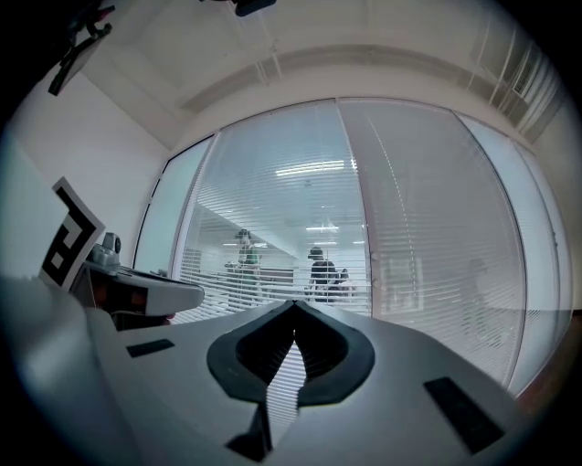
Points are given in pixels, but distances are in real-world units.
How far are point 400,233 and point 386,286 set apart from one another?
0.666ft

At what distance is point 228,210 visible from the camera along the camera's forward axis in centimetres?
72.1

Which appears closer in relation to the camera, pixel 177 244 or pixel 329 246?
pixel 329 246

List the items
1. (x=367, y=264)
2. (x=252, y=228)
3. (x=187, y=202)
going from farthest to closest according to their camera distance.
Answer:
(x=187, y=202) → (x=252, y=228) → (x=367, y=264)

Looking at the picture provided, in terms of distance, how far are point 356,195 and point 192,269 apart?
0.92 meters

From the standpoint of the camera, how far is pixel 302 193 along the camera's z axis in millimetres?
616

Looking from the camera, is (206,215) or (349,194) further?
(206,215)

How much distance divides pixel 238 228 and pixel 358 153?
0.72 metres

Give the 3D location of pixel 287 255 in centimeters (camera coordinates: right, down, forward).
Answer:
(-1.4, 8.8, 53.8)

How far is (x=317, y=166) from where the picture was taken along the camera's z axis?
0.65m

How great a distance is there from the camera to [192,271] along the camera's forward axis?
2.179ft

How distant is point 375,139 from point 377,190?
36.9 cm

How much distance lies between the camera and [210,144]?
1102 millimetres

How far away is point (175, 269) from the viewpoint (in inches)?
27.84

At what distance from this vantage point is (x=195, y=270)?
25.97 inches

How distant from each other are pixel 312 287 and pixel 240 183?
0.69 m

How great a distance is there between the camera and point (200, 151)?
3.878 feet

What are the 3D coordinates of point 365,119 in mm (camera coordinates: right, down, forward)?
(489, -748, 683)

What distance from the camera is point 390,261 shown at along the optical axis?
41.6 centimetres

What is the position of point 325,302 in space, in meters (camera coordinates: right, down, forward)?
(0.119, 0.241, 0.438)

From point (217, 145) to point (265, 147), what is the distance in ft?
2.00

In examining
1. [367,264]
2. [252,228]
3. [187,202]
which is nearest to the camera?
[367,264]
